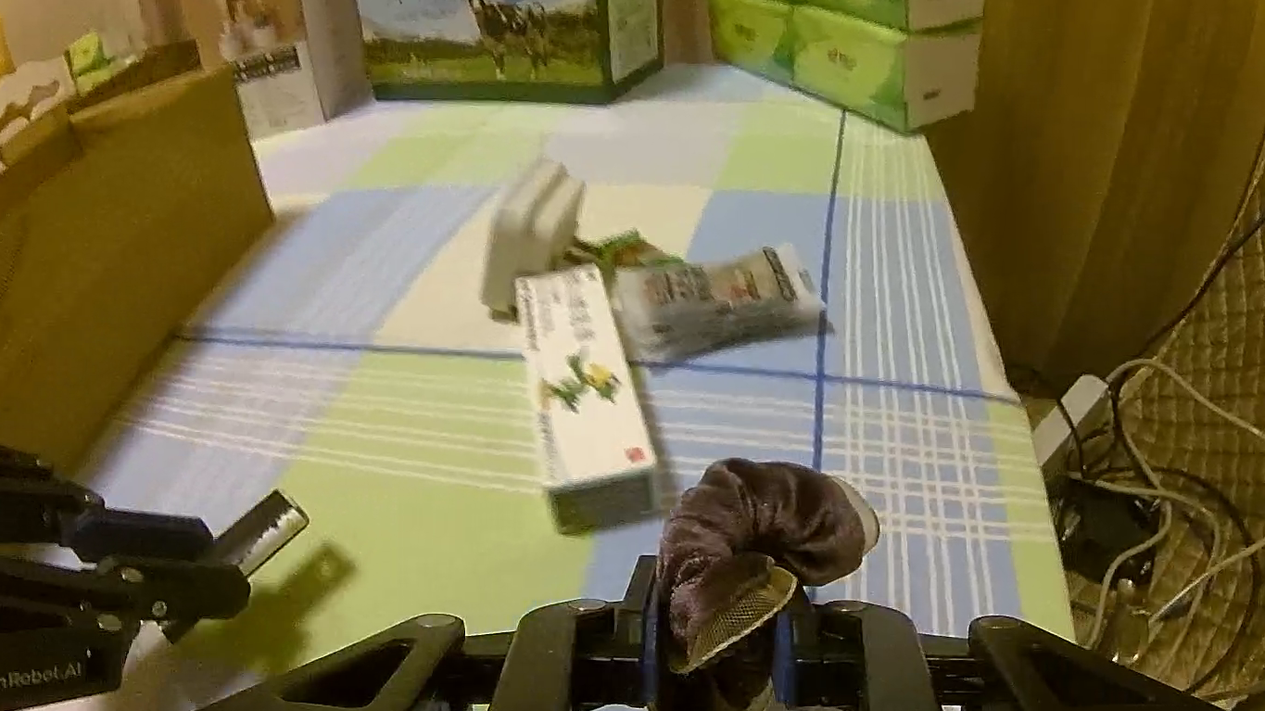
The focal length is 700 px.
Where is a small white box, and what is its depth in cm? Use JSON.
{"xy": [599, 461], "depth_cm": 23.1}
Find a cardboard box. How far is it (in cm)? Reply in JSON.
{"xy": [274, 17], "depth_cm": 48.4}
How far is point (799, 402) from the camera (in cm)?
28.7
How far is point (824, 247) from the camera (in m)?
0.374
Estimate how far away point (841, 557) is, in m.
0.129
